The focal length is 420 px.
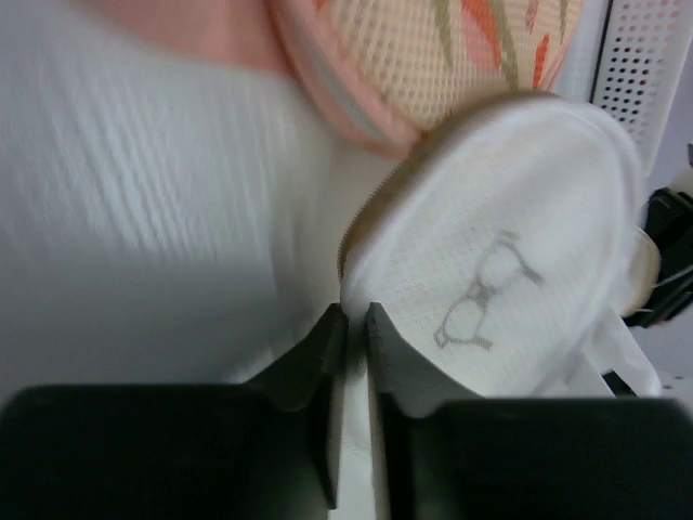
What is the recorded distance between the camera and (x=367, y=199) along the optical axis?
0.15 metres

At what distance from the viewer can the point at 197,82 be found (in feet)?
0.30

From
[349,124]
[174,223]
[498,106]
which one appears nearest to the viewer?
[174,223]

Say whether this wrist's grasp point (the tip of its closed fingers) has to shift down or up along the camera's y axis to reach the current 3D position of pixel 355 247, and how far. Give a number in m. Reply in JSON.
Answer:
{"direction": "up", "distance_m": 0.023}

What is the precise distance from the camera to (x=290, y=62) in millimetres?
110

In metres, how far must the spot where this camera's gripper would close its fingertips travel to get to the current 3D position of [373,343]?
0.04

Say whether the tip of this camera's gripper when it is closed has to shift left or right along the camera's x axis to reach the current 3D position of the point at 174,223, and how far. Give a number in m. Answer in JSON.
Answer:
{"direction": "left", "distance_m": 0.041}

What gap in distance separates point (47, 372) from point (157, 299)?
25 millimetres

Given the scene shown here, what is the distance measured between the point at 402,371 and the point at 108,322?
0.203 feet

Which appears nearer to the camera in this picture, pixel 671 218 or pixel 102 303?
pixel 102 303

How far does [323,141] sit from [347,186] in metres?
0.02

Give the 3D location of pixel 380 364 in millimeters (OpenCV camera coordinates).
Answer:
(6, 22, 89)

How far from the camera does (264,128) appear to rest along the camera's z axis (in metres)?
0.11

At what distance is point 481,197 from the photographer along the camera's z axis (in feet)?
0.55

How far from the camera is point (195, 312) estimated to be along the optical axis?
0.346 feet

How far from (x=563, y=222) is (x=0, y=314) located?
0.707 feet

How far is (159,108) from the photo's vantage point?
0.281 feet

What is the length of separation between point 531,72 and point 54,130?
168 millimetres

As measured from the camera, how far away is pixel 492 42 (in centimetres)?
14.6

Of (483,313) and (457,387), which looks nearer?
(457,387)

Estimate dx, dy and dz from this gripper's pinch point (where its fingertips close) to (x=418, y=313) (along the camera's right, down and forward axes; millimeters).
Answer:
(25, 2, 16)

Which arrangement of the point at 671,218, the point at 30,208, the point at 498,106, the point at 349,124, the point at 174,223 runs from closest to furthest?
the point at 30,208, the point at 174,223, the point at 349,124, the point at 498,106, the point at 671,218

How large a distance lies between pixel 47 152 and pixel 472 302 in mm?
159

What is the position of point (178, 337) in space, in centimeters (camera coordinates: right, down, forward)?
(-4.3, 1.9, 10.3)

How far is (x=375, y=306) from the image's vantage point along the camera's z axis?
0.451 ft

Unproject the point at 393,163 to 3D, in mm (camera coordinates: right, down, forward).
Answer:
(16, -39, 167)

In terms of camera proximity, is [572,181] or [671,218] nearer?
[572,181]
